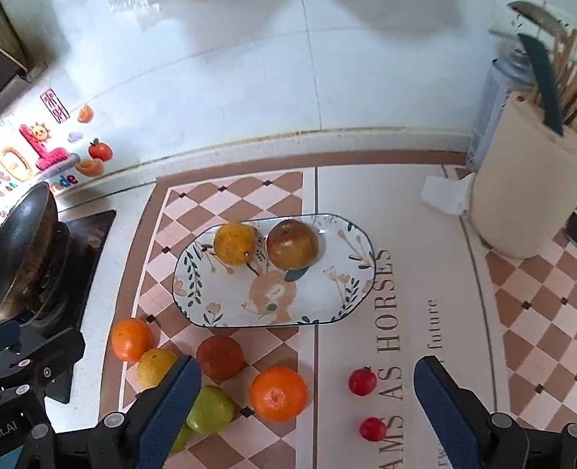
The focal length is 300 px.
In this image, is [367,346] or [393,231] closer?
[367,346]

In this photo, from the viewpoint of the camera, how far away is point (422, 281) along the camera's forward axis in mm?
360

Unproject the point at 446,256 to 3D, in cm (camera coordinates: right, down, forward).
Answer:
(22.1, 2.5, 37.3)

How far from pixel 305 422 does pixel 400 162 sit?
435 mm

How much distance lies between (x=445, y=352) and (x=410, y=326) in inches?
2.23

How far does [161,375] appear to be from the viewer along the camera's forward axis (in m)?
0.299

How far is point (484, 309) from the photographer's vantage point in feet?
1.047

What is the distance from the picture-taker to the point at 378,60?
373mm

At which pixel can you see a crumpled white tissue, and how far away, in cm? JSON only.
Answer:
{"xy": [445, 192], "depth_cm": 42.3}

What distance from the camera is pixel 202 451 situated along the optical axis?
284mm

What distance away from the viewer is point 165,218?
513 mm

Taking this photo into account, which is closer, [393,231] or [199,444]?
[199,444]

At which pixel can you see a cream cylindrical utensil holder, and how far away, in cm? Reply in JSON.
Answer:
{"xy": [533, 192], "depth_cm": 26.0}

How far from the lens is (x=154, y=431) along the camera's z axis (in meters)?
0.065

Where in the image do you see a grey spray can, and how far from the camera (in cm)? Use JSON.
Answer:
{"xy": [495, 102], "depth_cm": 32.3}

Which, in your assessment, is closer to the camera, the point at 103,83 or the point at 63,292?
the point at 103,83

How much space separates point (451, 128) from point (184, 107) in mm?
470

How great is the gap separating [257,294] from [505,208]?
0.353m

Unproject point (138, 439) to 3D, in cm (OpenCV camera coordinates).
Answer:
(-4.2, 5.3, 5.8)

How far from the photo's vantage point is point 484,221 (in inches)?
14.12
